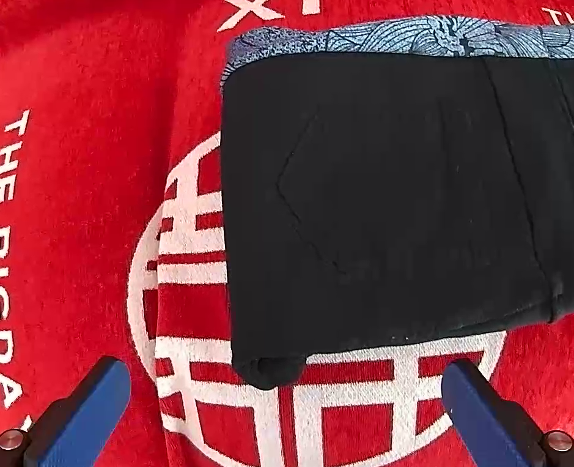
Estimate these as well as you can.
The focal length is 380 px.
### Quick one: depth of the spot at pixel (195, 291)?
Roughly 0.272 m.

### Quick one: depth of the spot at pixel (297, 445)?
Roughly 0.243 m.

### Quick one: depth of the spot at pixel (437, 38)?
Roughly 0.202 m.

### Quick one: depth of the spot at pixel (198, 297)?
Roughly 0.270 m.

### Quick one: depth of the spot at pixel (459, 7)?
Roughly 0.290 m.

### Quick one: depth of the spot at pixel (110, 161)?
Roughly 0.303 m.

